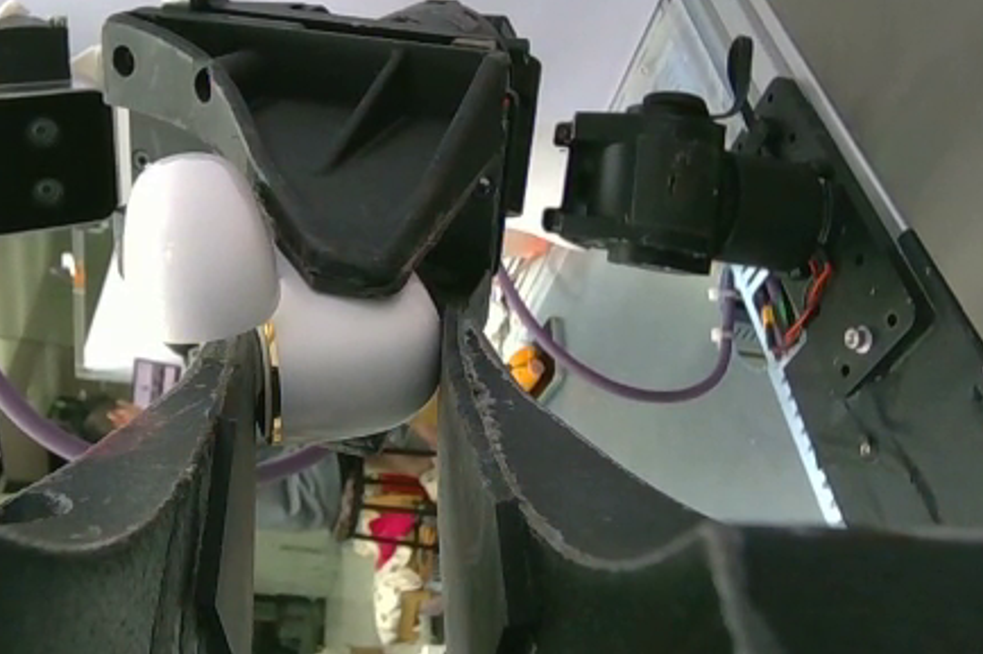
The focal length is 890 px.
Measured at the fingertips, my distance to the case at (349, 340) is 2 cm.
